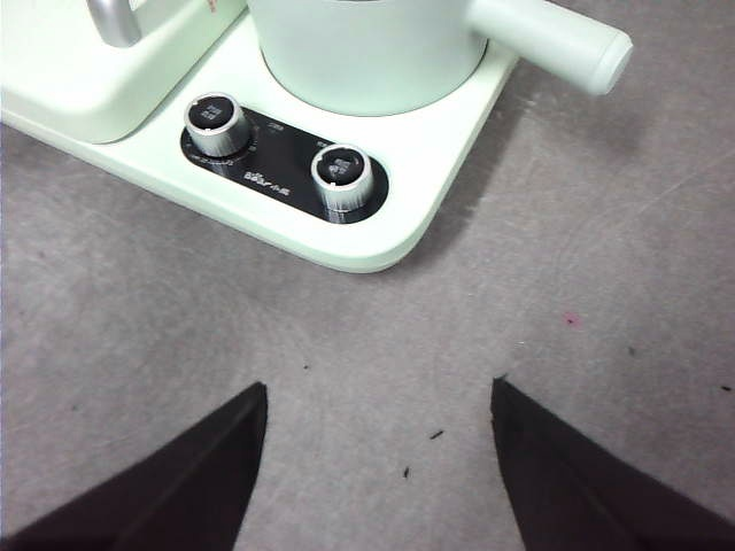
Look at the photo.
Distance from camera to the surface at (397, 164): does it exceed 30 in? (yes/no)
No
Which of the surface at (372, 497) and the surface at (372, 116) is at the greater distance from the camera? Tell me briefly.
The surface at (372, 116) is farther.
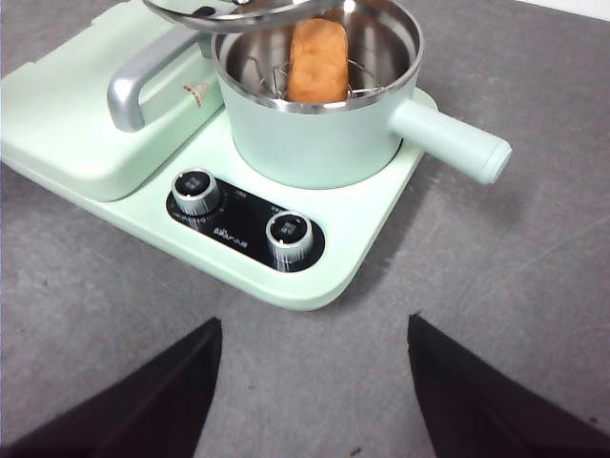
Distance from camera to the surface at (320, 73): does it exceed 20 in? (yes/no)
No
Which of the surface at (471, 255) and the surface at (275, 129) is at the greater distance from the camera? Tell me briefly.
The surface at (471, 255) is farther.
